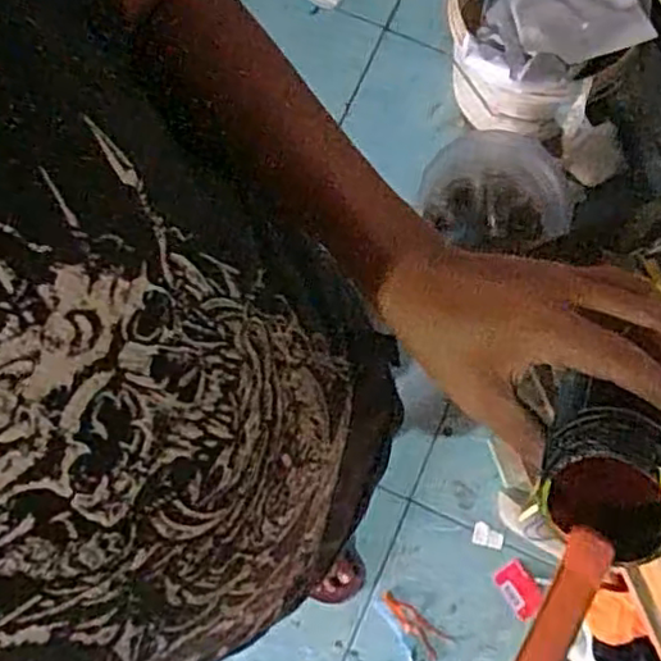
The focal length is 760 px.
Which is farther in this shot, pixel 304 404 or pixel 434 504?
pixel 434 504

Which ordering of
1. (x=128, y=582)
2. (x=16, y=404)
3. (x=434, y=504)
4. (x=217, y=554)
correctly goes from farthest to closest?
1. (x=434, y=504)
2. (x=217, y=554)
3. (x=128, y=582)
4. (x=16, y=404)

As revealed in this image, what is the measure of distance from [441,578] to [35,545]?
120.2 centimetres

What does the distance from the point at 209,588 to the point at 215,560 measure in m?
0.01

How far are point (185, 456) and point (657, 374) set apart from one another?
0.19m

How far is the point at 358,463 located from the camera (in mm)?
595

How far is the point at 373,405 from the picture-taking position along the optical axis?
23.50 inches

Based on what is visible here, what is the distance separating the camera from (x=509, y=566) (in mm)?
1362

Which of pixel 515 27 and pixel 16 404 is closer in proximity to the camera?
pixel 16 404

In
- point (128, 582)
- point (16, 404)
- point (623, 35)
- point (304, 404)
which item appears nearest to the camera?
point (16, 404)

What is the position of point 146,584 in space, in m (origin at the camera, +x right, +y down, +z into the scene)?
(-0.069, 0.095, 0.326)

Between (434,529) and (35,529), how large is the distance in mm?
1186

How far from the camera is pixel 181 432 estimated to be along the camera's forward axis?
0.32 meters

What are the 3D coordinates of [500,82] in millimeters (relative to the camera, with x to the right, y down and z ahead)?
(248, -361, 1055)

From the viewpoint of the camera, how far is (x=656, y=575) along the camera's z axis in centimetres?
55.0

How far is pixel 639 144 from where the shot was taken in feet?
4.07

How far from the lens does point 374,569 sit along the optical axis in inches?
55.51

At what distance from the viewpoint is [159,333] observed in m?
0.31

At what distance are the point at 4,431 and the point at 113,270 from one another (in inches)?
2.32

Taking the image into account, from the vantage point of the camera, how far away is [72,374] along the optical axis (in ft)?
0.90

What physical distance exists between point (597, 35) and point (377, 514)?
89.3 centimetres

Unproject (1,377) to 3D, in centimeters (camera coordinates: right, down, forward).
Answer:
(-9.9, 1.2, 25.2)

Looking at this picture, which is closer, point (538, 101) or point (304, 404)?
point (304, 404)
